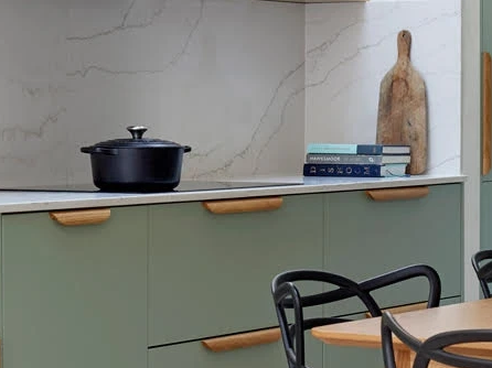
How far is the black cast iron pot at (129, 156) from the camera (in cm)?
462.9
